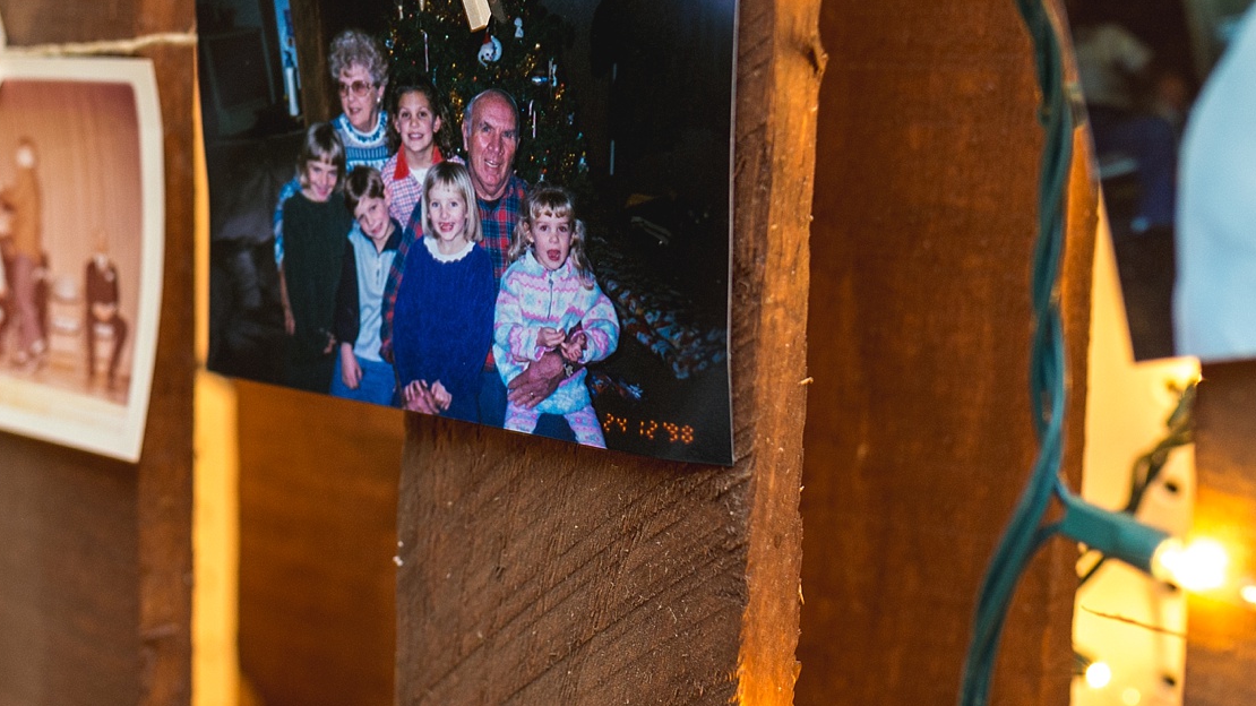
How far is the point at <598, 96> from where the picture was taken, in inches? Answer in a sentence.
From the lens, the point at <598, 96> is about 23.9 in away.

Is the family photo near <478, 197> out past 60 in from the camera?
No.

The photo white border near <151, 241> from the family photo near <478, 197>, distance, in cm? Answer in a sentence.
As the crow flies, the photo white border near <151, 241> to the family photo near <478, 197> is 11.8 cm.

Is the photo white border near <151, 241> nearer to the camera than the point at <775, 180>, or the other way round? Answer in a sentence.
Out of the point at <775, 180> and the photo white border near <151, 241>, closest to the camera is the point at <775, 180>.

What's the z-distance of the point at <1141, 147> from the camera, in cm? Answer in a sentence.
In camera coordinates, the point at <1141, 147> has a depth of 56.6 cm.

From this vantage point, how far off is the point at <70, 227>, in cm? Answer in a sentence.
In camera coordinates, the point at <70, 227> has a depth of 75.0 cm.

